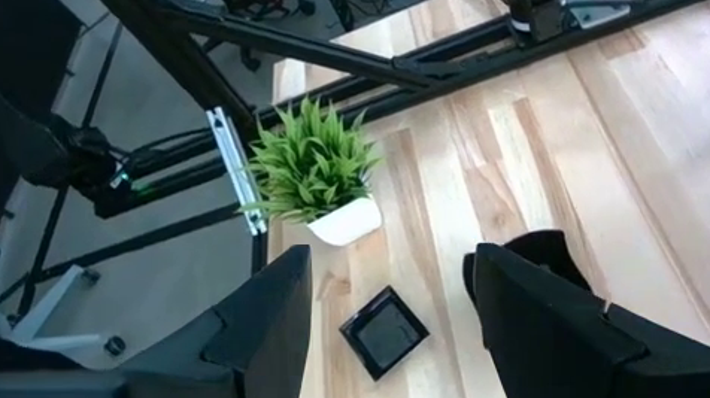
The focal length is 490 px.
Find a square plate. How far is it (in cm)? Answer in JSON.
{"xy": [382, 331], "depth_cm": 43.1}
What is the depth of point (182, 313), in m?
1.66
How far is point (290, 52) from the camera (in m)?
0.51
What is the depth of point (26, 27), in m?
2.87
